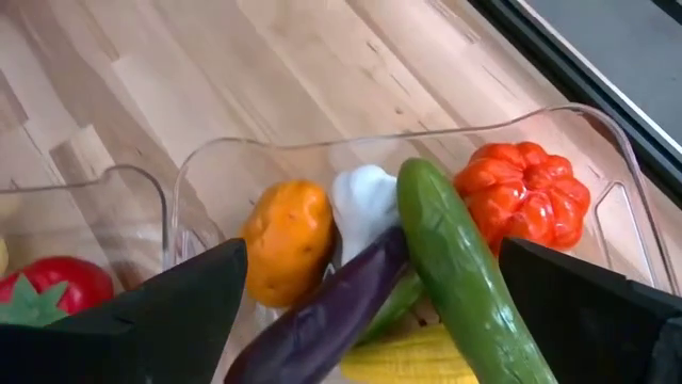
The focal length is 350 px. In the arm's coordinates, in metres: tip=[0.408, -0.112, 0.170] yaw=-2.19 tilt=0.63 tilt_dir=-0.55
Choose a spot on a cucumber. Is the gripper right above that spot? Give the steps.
Cucumber: at (451, 256)
Going straight down, the gripper lands at: (373, 271)
Offset right in the picture ≈ 0.041 m
Offset up in the picture ≈ 0.006 m
Picture right, in the arm's axes = (cos(yaw), sin(yaw)) = (cos(-2.19), sin(-2.19)) = (-0.580, -0.814)
Picture up, in the arm's axes = (-sin(yaw), cos(yaw)) = (0.814, -0.580)
Move = offset right × picture right + offset up × picture up = 0.041 × (-0.580, -0.814) + 0.006 × (0.814, -0.580) = (-0.019, -0.037) m
Target = tip + move = (0.408, -0.112) + (-0.019, -0.037) = (0.389, -0.149) m
Distance to move = √((-0.019)² + (-0.037)²) = 0.042 m
Lined up (within 0.02 m)? 0.042 ≥ 0.02, so no
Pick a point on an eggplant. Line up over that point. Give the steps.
Eggplant: at (296, 350)
Going straight down, the gripper lands at: (373, 271)
Offset right in the picture ≈ -0.042 m
Offset up in the picture ≈ -0.044 m
Picture right, in the arm's axes = (cos(yaw), sin(yaw)) = (cos(-2.19), sin(-2.19)) = (-0.580, -0.814)
Picture up, in the arm's axes = (-sin(yaw), cos(yaw)) = (0.814, -0.580)
Move = offset right × picture right + offset up × picture up = -0.042 × (-0.580, -0.814) + (-0.044) × (0.814, -0.580) = (-0.011, 0.060) m
Target = tip + move = (0.408, -0.112) + (-0.011, 0.060) = (0.397, -0.052) m
Distance to move = √((-0.011)² + 0.060²) = 0.061 m
Already lined up (within 0.02 m)? 0.061 ≥ 0.02, so no
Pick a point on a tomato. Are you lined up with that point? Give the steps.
Tomato: at (53, 270)
Going straight down, the gripper lands at: (373, 271)
Offset right in the picture ≈ -0.212 m
Offset up in the picture ≈ 0.000 m
Picture right, in the arm's axes = (cos(yaw), sin(yaw)) = (cos(-2.19), sin(-2.19)) = (-0.580, -0.814)
Picture up, in the arm's axes = (-sin(yaw), cos(yaw)) = (0.814, -0.580)
Move = offset right × picture right + offset up × picture up = -0.212 × (-0.580, -0.814) + 0.000 × (0.814, -0.580) = (0.123, 0.173) m
Target = tip + move = (0.408, -0.112) + (0.123, 0.173) = (0.531, 0.061) m
Distance to move = √(0.123² + 0.173²) = 0.212 m
Lined up (within 0.02 m)? 0.212 ≥ 0.02, so no
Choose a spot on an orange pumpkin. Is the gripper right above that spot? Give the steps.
Orange pumpkin: at (524, 195)
Going straight down, the gripper lands at: (373, 271)
Offset right in the picture ≈ 0.089 m
Offset up in the picture ≈ 0.042 m
Picture right, in the arm's axes = (cos(yaw), sin(yaw)) = (cos(-2.19), sin(-2.19)) = (-0.580, -0.814)
Picture up, in the arm's axes = (-sin(yaw), cos(yaw)) = (0.814, -0.580)
Move = offset right × picture right + offset up × picture up = 0.089 × (-0.580, -0.814) + 0.042 × (0.814, -0.580) = (-0.017, -0.097) m
Target = tip + move = (0.408, -0.112) + (-0.017, -0.097) = (0.391, -0.209) m
Distance to move = √((-0.017)² + (-0.097)²) = 0.098 m
Lined up (within 0.02 m)? 0.098 ≥ 0.02, so no
